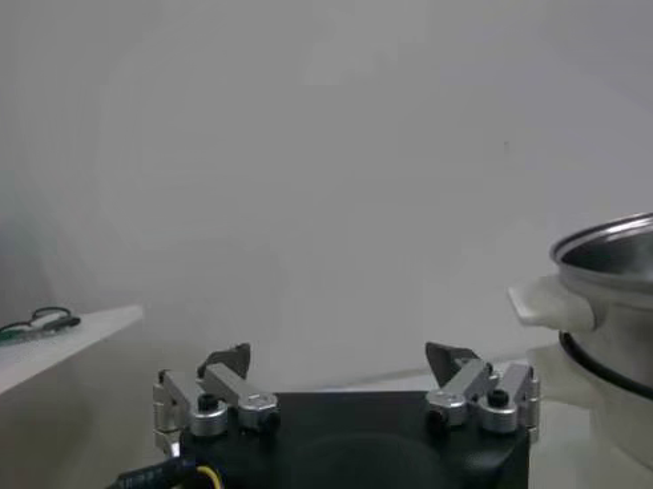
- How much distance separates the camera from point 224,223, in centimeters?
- Depth: 72.6 cm.
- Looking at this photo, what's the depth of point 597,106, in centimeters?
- It's 63.4 cm away.
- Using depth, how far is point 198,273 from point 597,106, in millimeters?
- Looks like 660 mm.
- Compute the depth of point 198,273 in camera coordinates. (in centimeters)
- Estimated at 74.2 cm.
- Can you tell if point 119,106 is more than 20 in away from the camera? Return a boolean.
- True
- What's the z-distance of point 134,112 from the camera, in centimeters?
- Depth: 72.4 cm.
